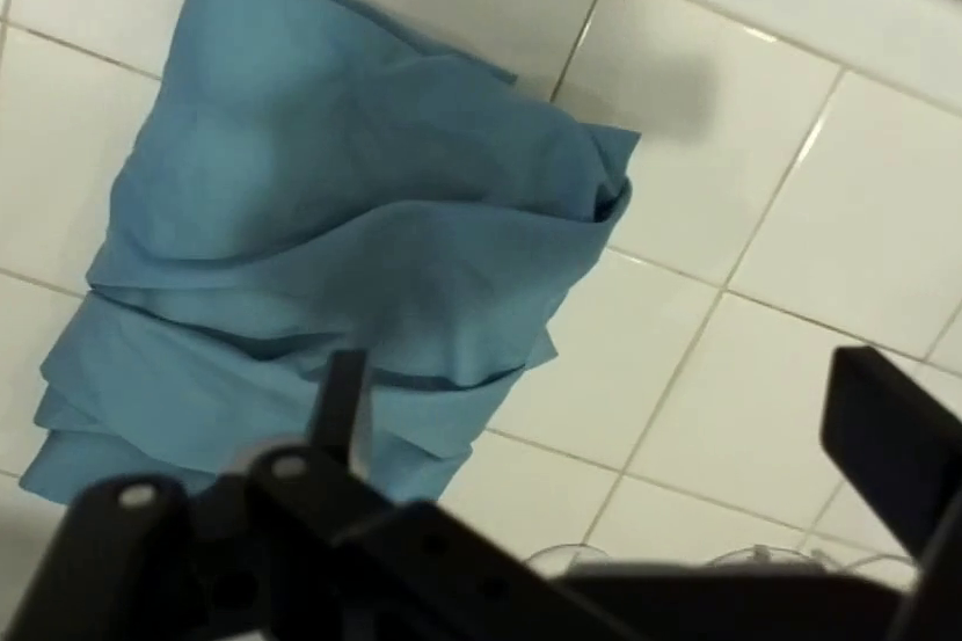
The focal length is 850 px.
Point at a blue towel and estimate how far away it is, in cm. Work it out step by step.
Pixel: (347, 190)
Edges: (109, 208), (524, 371)
Size in pixels = √((524 - 109)² + (371 - 208)²) = 446 px
Physical size ≈ 18.2 cm
Distance from the camera = focal length · physical size / size in pixels = 850 · 18.2 / 446 = 34.7 cm
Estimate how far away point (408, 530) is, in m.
0.09
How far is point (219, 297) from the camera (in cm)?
33.6
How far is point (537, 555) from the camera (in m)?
0.47
